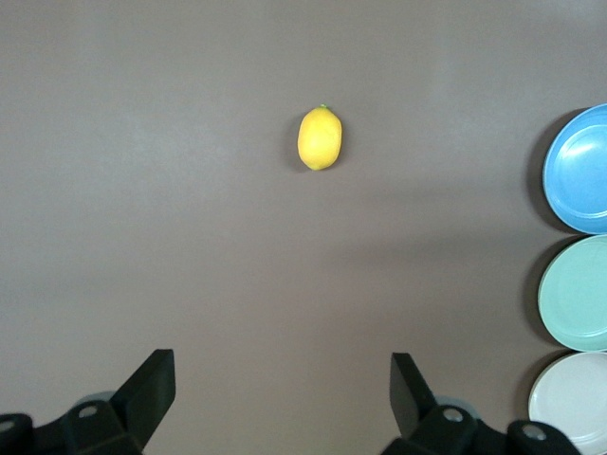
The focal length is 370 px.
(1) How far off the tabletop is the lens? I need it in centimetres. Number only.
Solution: 57.2
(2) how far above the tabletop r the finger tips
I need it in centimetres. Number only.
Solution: 41.9
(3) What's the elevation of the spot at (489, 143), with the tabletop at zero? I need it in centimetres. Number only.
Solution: 0.0
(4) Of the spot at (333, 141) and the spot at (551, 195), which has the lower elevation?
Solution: spot at (551, 195)
